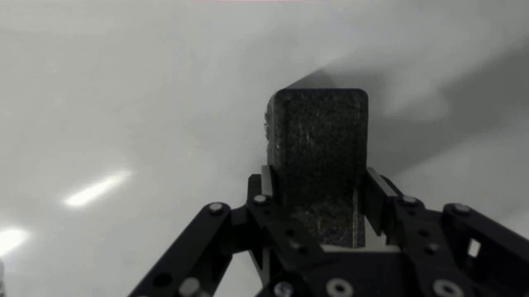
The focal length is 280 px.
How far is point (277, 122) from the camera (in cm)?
14.5
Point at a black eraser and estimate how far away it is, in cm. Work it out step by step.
Pixel: (320, 131)
Endpoints: (270, 166), (365, 168)
Apparent size = √((365 − 270)² + (168 − 166)²) = 95 px
Physical size ≈ 5.0 cm
Depth = focal length × physical size ÷ apparent size = 280 × 5.0 ÷ 95 = 14.7 cm
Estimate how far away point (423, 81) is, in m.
0.18
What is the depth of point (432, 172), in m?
0.19
